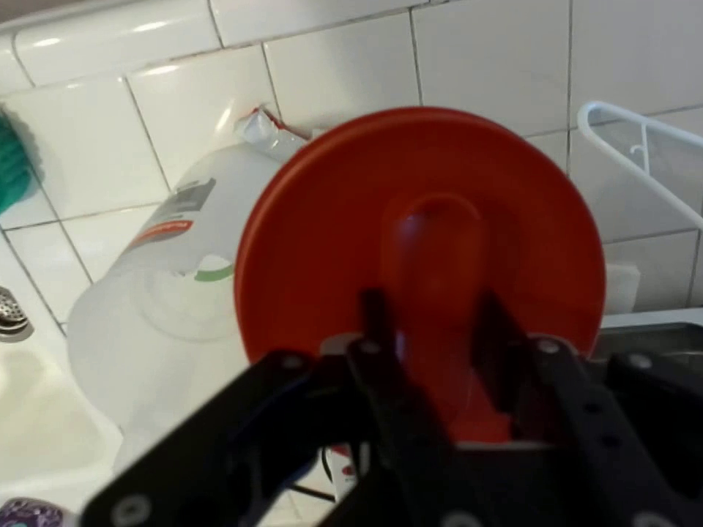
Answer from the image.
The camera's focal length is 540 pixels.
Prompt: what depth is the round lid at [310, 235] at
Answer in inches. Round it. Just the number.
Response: 6

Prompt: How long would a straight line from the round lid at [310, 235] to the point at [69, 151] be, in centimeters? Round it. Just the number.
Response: 38

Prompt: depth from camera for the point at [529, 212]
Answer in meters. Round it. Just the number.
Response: 0.16

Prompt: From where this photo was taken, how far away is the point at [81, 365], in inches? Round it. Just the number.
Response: 12

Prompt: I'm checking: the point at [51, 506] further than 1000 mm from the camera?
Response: no

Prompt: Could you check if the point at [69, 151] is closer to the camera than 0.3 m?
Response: no

